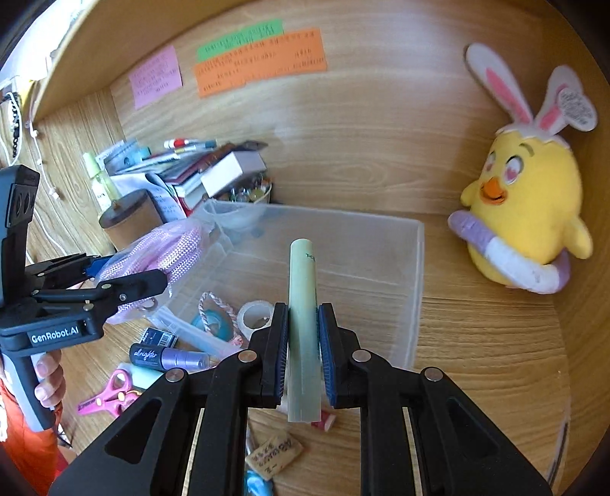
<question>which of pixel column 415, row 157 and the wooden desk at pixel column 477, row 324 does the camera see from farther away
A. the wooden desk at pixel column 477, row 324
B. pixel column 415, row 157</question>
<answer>B. pixel column 415, row 157</answer>
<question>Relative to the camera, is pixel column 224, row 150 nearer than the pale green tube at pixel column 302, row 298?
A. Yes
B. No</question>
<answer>B. No</answer>
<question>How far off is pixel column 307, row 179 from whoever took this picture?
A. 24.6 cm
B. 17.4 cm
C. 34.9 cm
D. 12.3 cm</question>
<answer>C. 34.9 cm</answer>
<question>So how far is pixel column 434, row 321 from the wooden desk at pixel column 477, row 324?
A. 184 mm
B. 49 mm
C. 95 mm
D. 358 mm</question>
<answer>B. 49 mm</answer>
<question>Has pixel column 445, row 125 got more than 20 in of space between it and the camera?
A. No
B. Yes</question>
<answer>A. No</answer>
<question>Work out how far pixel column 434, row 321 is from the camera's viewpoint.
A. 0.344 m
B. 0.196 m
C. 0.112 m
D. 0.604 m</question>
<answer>B. 0.196 m</answer>
